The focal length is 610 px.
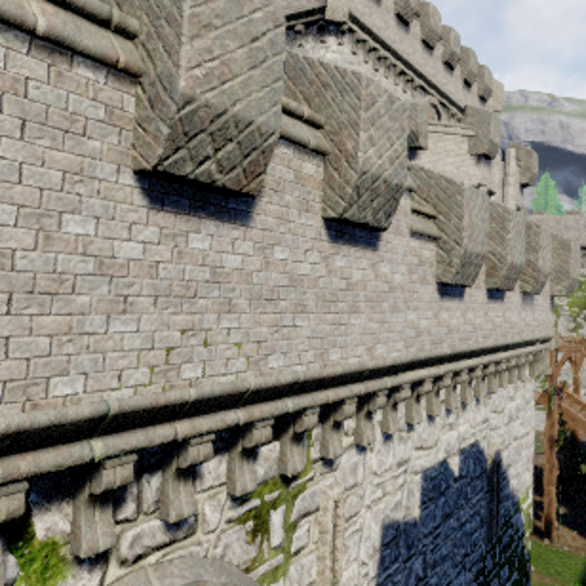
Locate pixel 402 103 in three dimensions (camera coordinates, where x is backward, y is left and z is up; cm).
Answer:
(-813, -151, 262)

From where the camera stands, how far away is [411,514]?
1157 cm

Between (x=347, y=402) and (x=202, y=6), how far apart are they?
17.9ft

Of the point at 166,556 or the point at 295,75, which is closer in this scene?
the point at 166,556

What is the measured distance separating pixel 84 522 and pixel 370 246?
5055 millimetres

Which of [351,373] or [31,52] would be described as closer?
[31,52]

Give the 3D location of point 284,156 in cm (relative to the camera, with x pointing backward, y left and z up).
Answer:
(-681, 9, 156)

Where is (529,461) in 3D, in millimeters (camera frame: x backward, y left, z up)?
(-19316, -7525, -5253)

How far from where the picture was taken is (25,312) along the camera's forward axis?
14.3 ft

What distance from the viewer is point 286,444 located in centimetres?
780

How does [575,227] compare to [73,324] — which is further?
[575,227]

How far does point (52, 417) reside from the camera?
4.53m

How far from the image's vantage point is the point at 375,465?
33.6ft

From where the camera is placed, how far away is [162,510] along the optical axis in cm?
619

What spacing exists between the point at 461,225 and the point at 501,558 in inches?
424

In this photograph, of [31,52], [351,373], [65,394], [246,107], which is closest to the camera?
[31,52]

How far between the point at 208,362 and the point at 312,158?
2863 mm

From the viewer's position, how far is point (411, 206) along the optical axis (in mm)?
9901

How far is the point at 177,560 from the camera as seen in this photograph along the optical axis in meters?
6.35

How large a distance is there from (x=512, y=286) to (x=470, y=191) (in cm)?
419

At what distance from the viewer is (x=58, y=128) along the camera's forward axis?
14.7ft

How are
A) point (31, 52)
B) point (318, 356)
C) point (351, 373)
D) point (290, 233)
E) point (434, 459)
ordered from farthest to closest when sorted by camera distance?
point (434, 459), point (351, 373), point (318, 356), point (290, 233), point (31, 52)

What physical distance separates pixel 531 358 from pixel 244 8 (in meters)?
15.1
